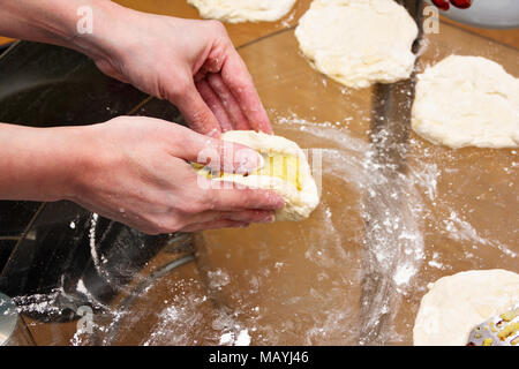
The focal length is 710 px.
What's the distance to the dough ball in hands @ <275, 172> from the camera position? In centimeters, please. 54.2cm
